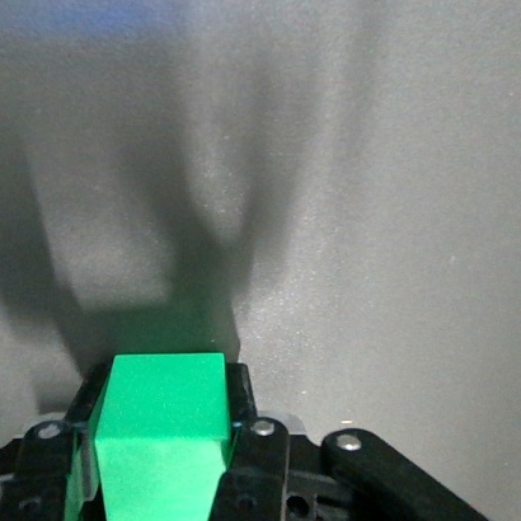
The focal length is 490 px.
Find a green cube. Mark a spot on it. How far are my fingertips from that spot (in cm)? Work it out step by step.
Where the fingertips would meet: at (170, 414), depth ~ 16.4 cm
Green cube: at (164, 426), depth ~ 12.6 cm
Ahead = object depth - fingertip depth = 12.6 - 16.4 = -3.8 cm
Right of the fingertips ~ 0.1 cm
Down from the fingertips ~ -1.1 cm
Straight-line distance = sqrt(ahead**2 + right**2 + down**2) = sqrt((-3.8)**2 + 0.1**2 + (-1.1)**2) = 4.0 cm
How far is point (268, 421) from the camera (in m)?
0.12
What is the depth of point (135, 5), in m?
0.11
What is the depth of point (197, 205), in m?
0.13
